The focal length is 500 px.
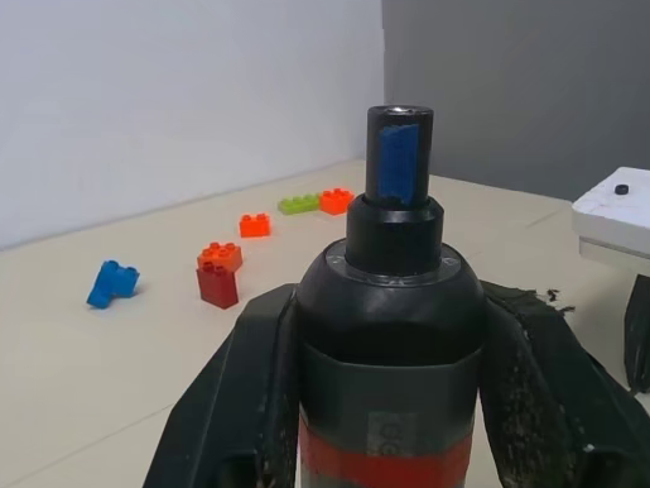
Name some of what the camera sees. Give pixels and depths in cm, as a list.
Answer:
- electric screwdriver [390, 391]: 7.7 cm

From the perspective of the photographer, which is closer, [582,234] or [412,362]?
[412,362]

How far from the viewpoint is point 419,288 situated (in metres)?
0.078

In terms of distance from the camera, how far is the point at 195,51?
64.8 cm

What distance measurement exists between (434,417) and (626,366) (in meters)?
0.240

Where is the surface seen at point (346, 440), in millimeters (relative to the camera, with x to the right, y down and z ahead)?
(4, 33, 82)

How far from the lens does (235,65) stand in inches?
27.18

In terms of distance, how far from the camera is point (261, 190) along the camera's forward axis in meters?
0.730

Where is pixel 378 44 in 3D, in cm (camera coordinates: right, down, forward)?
(9.1, -34.1, 85.3)

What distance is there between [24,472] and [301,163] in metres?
0.620

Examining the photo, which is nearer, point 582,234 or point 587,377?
point 587,377

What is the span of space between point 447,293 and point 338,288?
1.7 cm

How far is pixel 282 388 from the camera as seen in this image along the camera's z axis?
6.8 cm

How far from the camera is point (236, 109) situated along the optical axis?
70.9 centimetres

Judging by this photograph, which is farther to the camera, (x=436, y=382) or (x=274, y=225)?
(x=274, y=225)

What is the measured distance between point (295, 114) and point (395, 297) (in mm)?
736

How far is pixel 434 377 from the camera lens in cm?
7.7

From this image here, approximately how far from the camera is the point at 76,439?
27.0 centimetres
